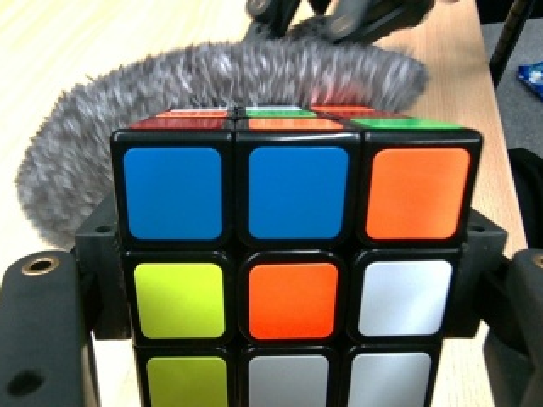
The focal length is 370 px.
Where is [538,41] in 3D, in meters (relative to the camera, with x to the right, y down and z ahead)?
(1.006, -0.613, 1.456)

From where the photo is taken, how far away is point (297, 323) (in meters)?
0.073

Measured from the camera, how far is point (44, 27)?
0.358 metres

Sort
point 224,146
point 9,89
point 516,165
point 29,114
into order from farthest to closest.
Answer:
point 516,165 → point 9,89 → point 29,114 → point 224,146

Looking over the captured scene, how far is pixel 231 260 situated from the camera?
68 mm

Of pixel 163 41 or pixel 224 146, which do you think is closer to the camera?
pixel 224 146

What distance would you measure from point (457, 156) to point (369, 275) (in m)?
0.026

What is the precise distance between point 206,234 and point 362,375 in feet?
0.144

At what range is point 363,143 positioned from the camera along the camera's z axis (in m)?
0.062

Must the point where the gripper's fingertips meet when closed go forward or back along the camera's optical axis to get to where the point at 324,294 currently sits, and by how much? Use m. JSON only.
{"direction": "back", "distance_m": 0.042}

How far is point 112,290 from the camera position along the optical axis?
75 mm

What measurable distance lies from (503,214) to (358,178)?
18.0cm

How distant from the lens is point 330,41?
123 millimetres

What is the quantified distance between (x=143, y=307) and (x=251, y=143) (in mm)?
38

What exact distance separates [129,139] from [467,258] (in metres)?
0.069

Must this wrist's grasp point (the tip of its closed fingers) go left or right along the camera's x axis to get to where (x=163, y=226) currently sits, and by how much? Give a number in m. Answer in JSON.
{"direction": "left", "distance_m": 0.022}

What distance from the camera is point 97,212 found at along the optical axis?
0.080 metres

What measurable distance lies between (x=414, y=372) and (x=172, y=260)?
5.5 cm

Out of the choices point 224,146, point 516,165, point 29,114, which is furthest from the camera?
point 516,165

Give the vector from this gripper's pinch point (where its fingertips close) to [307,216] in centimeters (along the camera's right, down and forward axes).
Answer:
(0.4, -0.4, -4.7)

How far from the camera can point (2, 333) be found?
52 millimetres

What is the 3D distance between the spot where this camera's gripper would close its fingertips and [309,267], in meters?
0.044

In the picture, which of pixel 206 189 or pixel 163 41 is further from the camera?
pixel 163 41

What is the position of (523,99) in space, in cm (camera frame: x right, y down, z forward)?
(82.9, -34.5, 126.8)

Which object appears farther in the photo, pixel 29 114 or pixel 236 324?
pixel 29 114

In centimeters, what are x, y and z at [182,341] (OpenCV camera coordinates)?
(-1.8, 2.8, 7.3)

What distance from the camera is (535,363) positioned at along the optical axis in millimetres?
55
